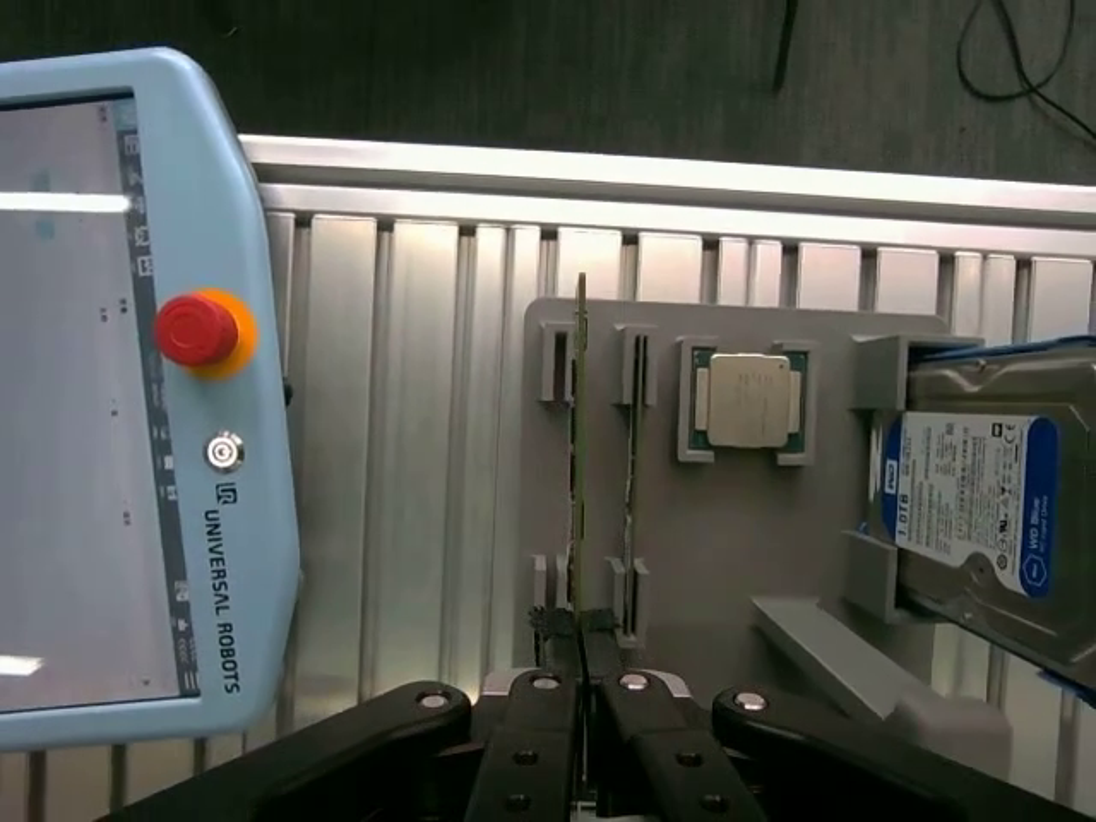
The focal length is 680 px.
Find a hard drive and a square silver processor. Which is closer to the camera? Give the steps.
Hard drive: at (983, 470), depth ≈ 24.3 cm
Square silver processor: at (750, 393), depth ≈ 31.3 cm
Compare the depths: 24.3 < 31.3
Closer: hard drive
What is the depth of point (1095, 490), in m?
0.197
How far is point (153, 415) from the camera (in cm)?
28.8
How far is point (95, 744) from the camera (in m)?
0.291
